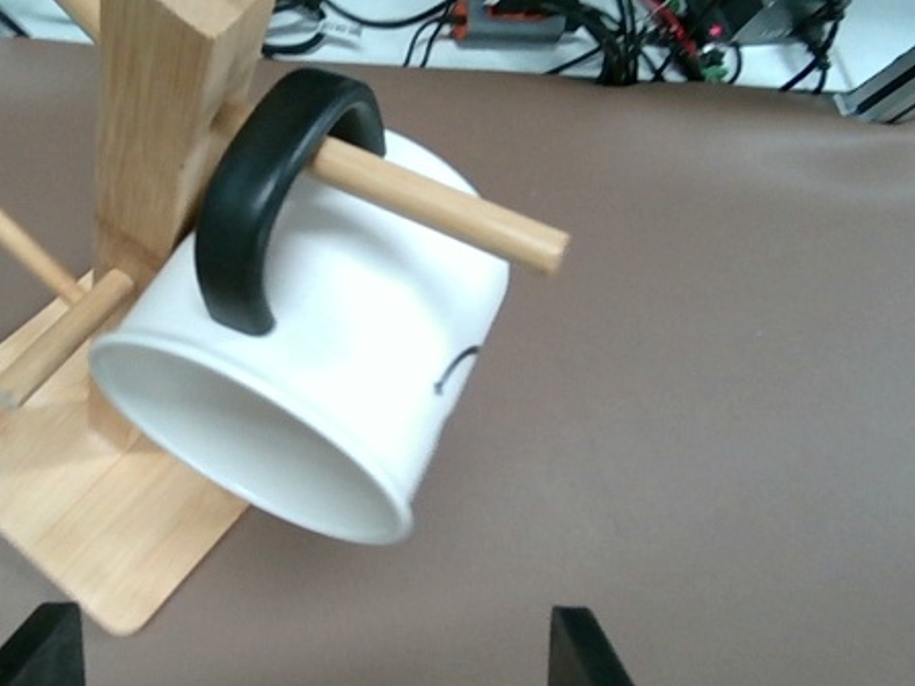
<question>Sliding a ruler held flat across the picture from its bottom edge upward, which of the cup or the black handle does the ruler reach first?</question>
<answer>the cup</answer>
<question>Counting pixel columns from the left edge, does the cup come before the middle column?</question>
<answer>yes</answer>
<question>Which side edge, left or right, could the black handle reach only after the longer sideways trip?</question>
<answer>right</answer>
